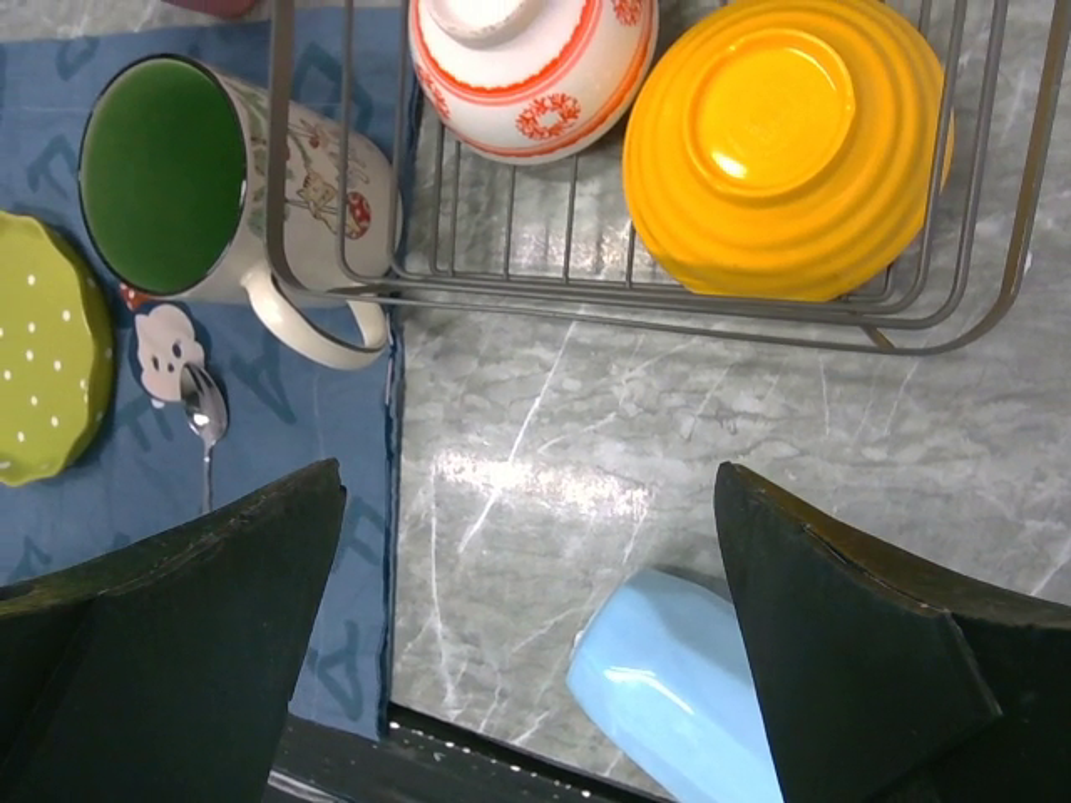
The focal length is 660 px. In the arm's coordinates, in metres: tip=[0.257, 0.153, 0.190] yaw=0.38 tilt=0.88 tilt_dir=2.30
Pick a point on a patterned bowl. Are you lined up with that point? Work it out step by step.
Patterned bowl: pixel (529, 79)
Spot straight below the gripper: (687, 411)
Error right in the image ≈ -0.050 m
Error up in the image ≈ 0.137 m
Image right, in the arm's axes = (cos(yaw), sin(yaw)) = (cos(0.38), sin(0.38)) = (0.929, 0.371)
Image up, in the arm's axes = (-sin(yaw), cos(yaw)) = (-0.371, 0.929)
Move = error right × image right + error up × image up = -0.050 × (0.929, 0.371) + 0.137 × (-0.371, 0.929) = (-0.097, 0.109) m
Target = tip + move = (0.257, 0.153) + (-0.097, 0.109) = (0.160, 0.262) m
Distance to move = √((-0.097)² + 0.109²) = 0.146 m
Lined up (within 0.02 m)? 0.146 ≥ 0.02, so no
